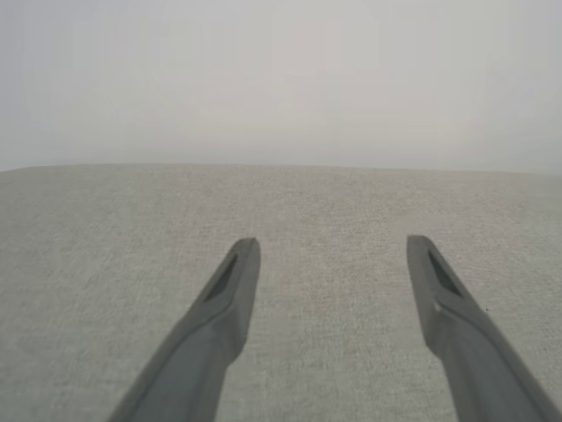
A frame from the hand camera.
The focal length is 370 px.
I want to know how far the spot at (298, 121) is from the camera. (Unit: centimetres) Roughly is fine. Leave out the unit.
54
I want to know how far the spot at (287, 229) is from the camera. (Unit: centimetres) Roughly is fine. Leave out the unit.
31
I want to know how far the spot at (94, 411) is from the camera. (Unit: centimetres) Roughly is fine. Leave out the unit.
20
I want to know how far the spot at (428, 161) is from the camera. (Unit: centimetres) Roughly is fine. Leave out the unit.
60
I want to know how far the spot at (112, 111) is from the camera. (Unit: centimetres) Roughly is fine. Leave out the unit.
52
